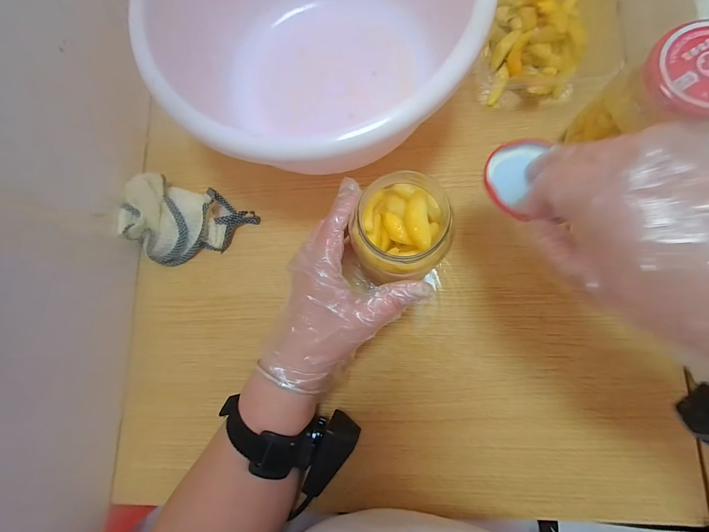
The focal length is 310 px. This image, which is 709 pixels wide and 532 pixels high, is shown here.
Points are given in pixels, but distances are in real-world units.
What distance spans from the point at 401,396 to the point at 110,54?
1.599 ft

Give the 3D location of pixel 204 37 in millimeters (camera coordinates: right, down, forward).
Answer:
(-138, -210, 285)

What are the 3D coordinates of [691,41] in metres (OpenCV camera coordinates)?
(0.232, -0.155, 0.214)

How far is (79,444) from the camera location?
350 millimetres

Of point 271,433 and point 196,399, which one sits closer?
point 271,433

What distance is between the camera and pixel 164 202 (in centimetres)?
34.7

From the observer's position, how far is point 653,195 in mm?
134

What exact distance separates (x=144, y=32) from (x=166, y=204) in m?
0.159

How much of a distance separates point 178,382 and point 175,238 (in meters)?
0.157

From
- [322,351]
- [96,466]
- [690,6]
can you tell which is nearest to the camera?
[322,351]

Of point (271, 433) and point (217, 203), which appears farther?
point (217, 203)

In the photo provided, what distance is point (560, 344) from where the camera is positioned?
0.996 ft

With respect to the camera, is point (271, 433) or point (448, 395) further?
point (448, 395)

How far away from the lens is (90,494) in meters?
0.386

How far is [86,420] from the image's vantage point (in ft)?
1.145

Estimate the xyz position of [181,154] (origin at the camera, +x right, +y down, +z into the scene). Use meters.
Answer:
(-0.212, -0.136, 0.380)

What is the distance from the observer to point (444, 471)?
0.302 m

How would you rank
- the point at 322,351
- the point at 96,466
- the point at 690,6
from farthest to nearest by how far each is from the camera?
the point at 96,466 → the point at 690,6 → the point at 322,351

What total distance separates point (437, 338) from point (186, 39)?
36.0 cm

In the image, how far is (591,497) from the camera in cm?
28.6

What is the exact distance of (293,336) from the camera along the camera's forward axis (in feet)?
0.813

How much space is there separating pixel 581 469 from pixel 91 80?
61.4cm

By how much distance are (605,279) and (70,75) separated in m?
0.456
